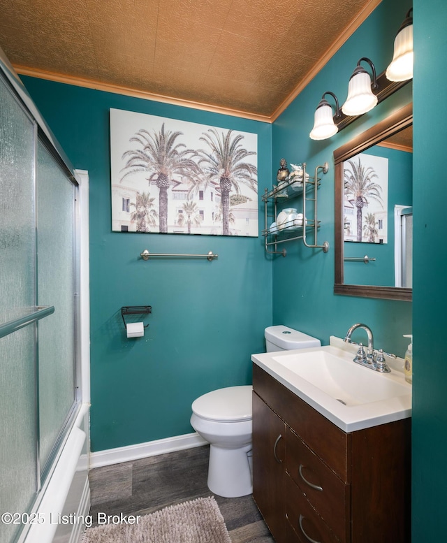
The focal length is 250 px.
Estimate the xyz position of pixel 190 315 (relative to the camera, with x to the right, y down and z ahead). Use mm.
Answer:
(-249, 330, 1869)

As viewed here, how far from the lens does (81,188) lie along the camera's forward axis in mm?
1654

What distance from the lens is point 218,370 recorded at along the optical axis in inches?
76.1

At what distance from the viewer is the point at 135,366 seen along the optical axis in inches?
69.0

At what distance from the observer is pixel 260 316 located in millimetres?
2045

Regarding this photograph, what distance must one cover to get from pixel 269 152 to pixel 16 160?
5.62 ft

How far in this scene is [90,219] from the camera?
1.67 metres

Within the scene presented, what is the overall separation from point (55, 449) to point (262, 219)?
1.87m

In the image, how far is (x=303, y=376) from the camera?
123 centimetres

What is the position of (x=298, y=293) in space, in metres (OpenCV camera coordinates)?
(0.52, 0.16, 1.73)

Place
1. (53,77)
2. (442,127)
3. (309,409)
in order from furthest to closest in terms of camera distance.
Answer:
(53,77) > (309,409) > (442,127)

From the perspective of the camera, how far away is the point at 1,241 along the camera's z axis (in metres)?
0.82

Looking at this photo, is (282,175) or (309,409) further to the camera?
(282,175)

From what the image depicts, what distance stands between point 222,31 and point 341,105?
2.42ft

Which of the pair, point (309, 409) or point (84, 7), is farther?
point (84, 7)

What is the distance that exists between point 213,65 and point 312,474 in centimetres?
209

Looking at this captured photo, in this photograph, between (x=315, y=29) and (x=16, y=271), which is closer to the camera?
(x=16, y=271)

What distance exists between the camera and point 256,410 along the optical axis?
1.26 meters

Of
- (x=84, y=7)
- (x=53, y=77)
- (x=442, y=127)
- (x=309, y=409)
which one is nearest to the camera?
(x=442, y=127)

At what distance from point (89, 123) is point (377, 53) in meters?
1.69

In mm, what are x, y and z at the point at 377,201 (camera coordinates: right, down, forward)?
(715, -324, 1156)

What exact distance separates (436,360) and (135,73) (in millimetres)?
2099

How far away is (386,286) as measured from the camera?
1.10m
